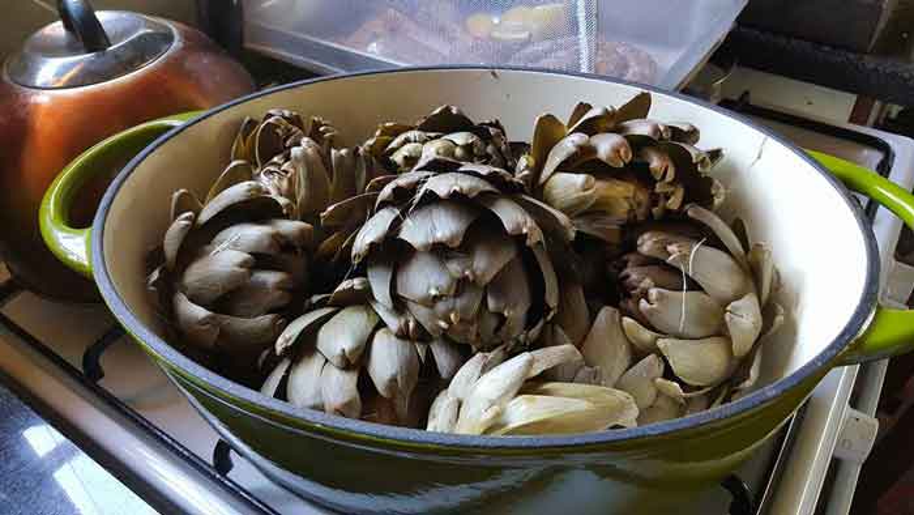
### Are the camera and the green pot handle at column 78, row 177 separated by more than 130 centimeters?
no

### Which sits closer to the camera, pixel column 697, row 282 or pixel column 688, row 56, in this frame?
pixel column 697, row 282

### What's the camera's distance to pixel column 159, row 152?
approx. 51.8 centimeters

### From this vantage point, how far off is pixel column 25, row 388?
approx. 53.7 centimeters

